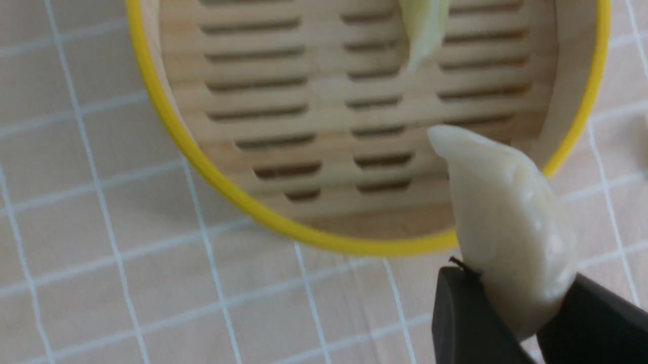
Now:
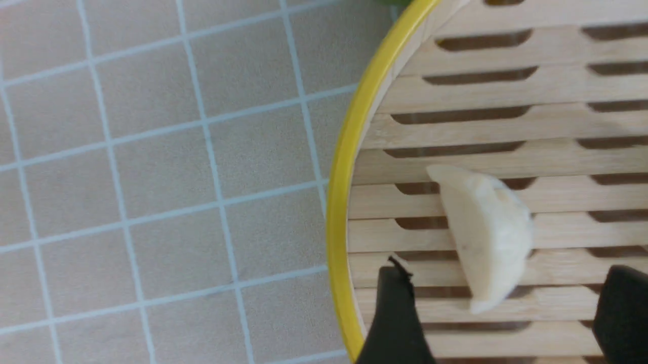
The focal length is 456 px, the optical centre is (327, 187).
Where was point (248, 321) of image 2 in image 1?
[90, 136]
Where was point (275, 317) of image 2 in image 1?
[114, 131]
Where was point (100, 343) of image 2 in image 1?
out of view
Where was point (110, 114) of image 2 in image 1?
out of view
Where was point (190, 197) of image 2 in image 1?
[32, 32]
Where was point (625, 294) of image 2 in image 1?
on the gripper
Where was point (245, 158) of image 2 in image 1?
out of view
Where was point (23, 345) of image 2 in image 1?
out of view
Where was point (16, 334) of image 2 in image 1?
out of view
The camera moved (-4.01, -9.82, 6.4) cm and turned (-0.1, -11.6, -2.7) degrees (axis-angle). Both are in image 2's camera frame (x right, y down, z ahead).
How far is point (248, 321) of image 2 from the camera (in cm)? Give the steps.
Match in image 1: (90, 136)
Lens distortion: small
Corrected for the turn = (90, 136) rotated by (0.1, 11.6, 2.7) degrees = (200, 131)
Shift in y = 131 - 321 = -190 px
Pixels from centre = 131 - 187 = -56 px
Depth = (focal length * move down - pixels from centre * move ahead) / shift = (456 * (-9.82) - (-56) * 6.4) / (-190) = (-4477.92 - (-358.4)) / (-190) = -4119.52 / (-190) = 21.7 cm
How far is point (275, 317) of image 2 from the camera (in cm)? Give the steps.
Match in image 1: (114, 131)
Lens distortion: small
Corrected for the turn = (114, 131) rotated by (0.1, 11.6, 2.7) degrees = (221, 127)
Shift in y = 127 - 317 = -190 px
Pixels from centre = 127 - 187 = -60 px
Depth = (focal length * move down - pixels from centre * move ahead) / shift = (456 * (-9.82) - (-60) * 6.4) / (-190) = (-4477.92 - (-384)) / (-190) = -4093.92 / (-190) = 21.5 cm
